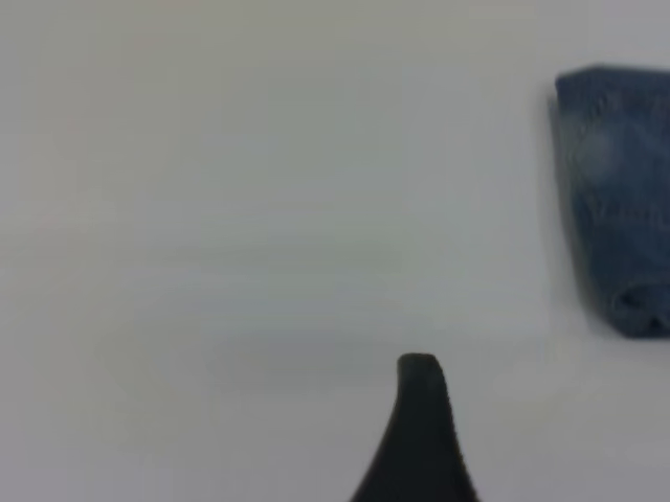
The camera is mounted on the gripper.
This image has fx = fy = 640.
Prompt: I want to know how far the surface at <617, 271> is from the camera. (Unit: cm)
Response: Somewhere near 46.6 centimeters.

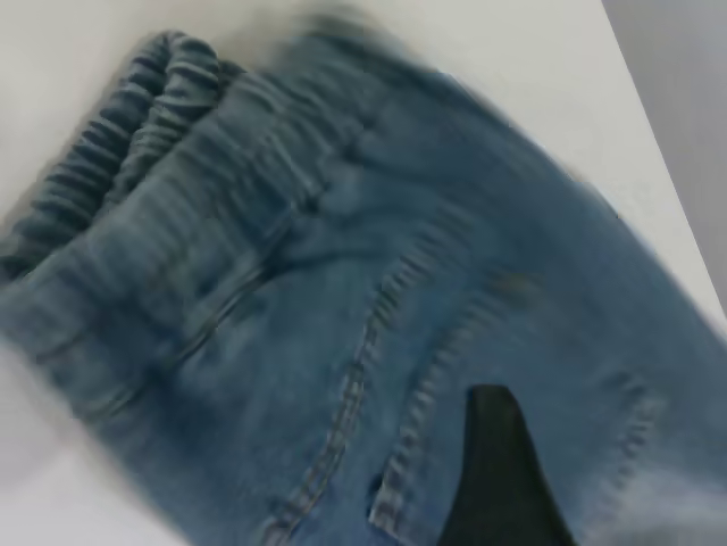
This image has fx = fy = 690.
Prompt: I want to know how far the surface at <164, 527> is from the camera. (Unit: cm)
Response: Somewhere near 22.7 centimeters.

